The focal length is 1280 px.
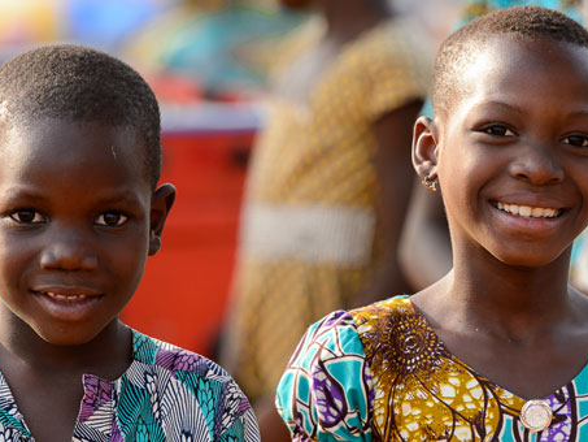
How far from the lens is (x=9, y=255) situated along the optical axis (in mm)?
1896

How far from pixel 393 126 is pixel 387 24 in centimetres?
36

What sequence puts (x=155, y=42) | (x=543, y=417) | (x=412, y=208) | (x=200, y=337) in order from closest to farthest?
(x=543, y=417)
(x=412, y=208)
(x=200, y=337)
(x=155, y=42)

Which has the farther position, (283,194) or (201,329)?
(201,329)

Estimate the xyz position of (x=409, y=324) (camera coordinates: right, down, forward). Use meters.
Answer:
(0.18, 0.16, 2.00)

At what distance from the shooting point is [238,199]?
5530 mm

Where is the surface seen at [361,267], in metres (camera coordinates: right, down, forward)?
(0.18, 0.13, 3.50)

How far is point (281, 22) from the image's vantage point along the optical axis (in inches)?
414

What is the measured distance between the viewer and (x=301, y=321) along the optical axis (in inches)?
137

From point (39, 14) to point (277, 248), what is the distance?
8.58m

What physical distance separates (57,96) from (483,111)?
2.11 ft

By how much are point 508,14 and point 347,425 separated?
0.70m

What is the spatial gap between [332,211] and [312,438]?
158 centimetres

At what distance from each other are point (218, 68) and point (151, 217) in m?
7.52

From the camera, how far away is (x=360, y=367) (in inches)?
75.9

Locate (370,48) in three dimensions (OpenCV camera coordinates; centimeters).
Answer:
(21, -47, 348)

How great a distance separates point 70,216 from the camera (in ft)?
6.15

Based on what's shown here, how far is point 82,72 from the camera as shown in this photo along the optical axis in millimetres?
1963

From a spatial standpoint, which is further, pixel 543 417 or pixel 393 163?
pixel 393 163

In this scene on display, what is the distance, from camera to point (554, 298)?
6.66ft

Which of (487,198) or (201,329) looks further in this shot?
(201,329)

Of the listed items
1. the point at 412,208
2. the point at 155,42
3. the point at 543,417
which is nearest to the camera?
the point at 543,417

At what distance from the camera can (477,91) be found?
1.98 m
